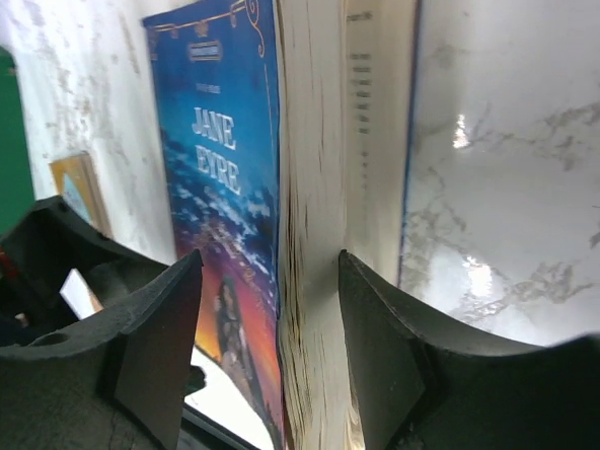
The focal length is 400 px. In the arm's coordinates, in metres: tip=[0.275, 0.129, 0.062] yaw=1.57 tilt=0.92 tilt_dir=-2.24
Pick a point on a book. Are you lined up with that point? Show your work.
Book: pixel (283, 72)
Where the gripper would land, going straight down: (269, 262)
Offset right in the picture ≈ 0.009 m
Offset up in the picture ≈ 0.068 m
Picture right, in the arm's axes = (cos(yaw), sin(yaw)) = (cos(1.57), sin(1.57)) = (0.001, 1.000)
Picture up, in the arm's axes = (-sin(yaw), cos(yaw)) = (-1.000, 0.001)
Move = offset right × picture right + offset up × picture up = 0.009 × (0.001, 1.000) + 0.068 × (-1.000, 0.001) = (-0.068, 0.009) m
Target = tip + move = (0.275, 0.129) + (-0.068, 0.009) = (0.207, 0.138) m
Distance to move = √((-0.068)² + 0.009²) = 0.069 m
Lined up (within 0.02 m)? 0.069 ≥ 0.02, so no
